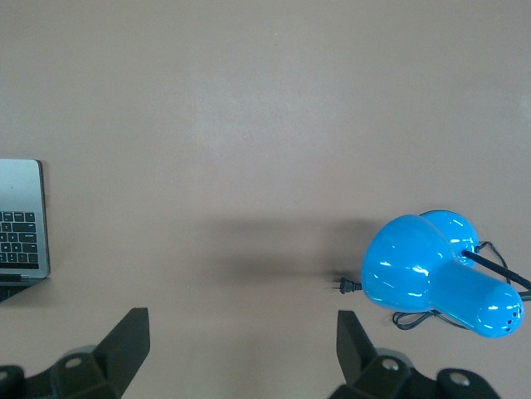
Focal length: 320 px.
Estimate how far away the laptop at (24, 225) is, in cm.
55.0
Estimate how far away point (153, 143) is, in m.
0.549
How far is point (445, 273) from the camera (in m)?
0.316
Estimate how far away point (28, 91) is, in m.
0.537
